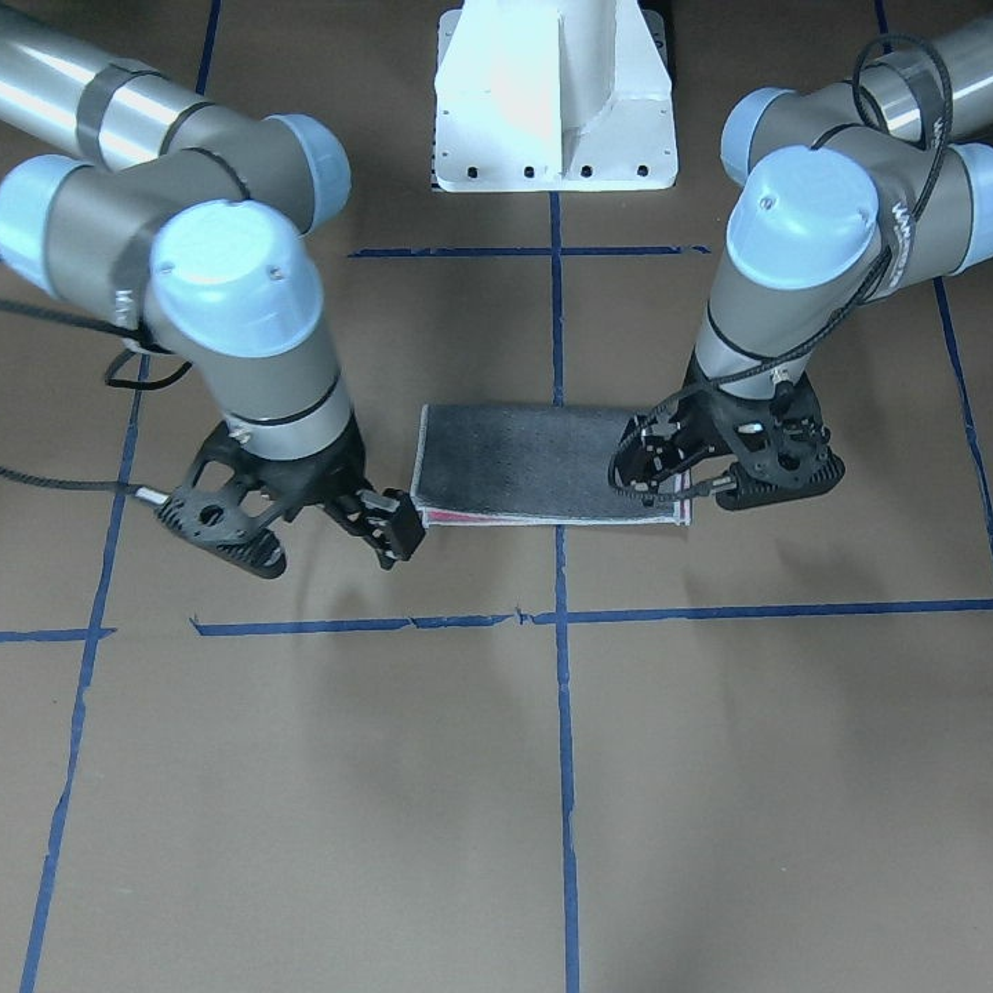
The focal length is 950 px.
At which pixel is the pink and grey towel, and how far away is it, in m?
(476, 464), 0.883 m
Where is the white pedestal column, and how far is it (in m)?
(531, 95), 1.006 m
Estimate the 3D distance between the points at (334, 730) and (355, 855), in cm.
10.1
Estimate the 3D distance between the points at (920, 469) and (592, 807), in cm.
43.8
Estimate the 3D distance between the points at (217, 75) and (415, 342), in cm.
42.9
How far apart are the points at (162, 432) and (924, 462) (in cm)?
71.8
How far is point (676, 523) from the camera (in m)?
0.87
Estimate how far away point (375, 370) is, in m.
0.93
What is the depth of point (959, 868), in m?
0.76
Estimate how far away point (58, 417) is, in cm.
89.3
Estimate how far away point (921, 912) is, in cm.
75.0
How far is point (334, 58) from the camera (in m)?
1.09
